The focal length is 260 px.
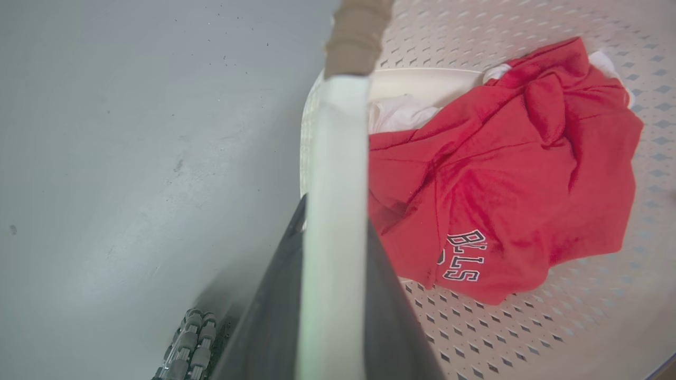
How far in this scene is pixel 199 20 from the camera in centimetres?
37.8

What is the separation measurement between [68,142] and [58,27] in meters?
0.164

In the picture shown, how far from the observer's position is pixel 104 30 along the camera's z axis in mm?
355

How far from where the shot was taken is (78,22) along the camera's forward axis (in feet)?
1.132

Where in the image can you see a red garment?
[502, 174]

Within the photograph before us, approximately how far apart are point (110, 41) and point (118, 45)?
0.039ft

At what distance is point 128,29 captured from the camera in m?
0.361

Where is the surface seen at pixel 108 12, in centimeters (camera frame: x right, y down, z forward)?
(-33.1, -24.4, 35.2)

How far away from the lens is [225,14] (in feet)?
1.269

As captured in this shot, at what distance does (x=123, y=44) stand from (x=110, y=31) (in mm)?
25

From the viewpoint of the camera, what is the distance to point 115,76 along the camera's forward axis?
367 mm

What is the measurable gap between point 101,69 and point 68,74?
46 millimetres

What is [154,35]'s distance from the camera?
1.213 ft

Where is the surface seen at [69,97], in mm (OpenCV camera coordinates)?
(-392, -123, 357)

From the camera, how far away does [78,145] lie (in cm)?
36.7
